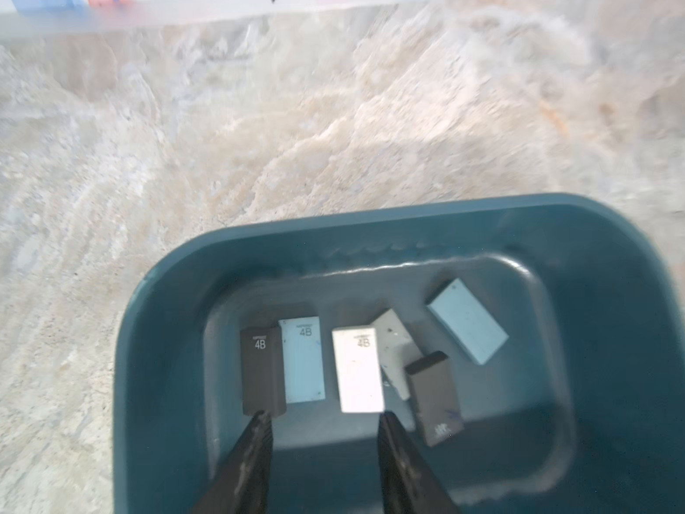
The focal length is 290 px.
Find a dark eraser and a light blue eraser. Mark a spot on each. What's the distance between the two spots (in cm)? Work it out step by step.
Dark eraser: pixel (261, 342), depth ~ 16.6 cm
Light blue eraser: pixel (459, 310), depth ~ 17.9 cm
Difference in the image plane ~ 11.8 cm
Depth difference = 17.9 - 16.6 = 1.3 cm
Distance = sqrt(difference in the image plane**2 + depth difference**2) = sqrt(11.8**2 + 1.3**2) = 11.9 cm
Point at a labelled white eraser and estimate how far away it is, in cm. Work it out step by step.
Location: (354, 340)
Edge pixels: (336, 373), (379, 367)
Span in pixels = sqrt((379 - 336)**2 + (373 - 367)**2) = 43 px
Physical span ~ 2.4 cm
Distance from the camera = focal length * physical span / span in pixels = 290 * 2.4 / 43 = 16.2 cm
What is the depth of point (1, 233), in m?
0.19
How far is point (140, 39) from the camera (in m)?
0.21
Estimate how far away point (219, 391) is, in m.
0.17
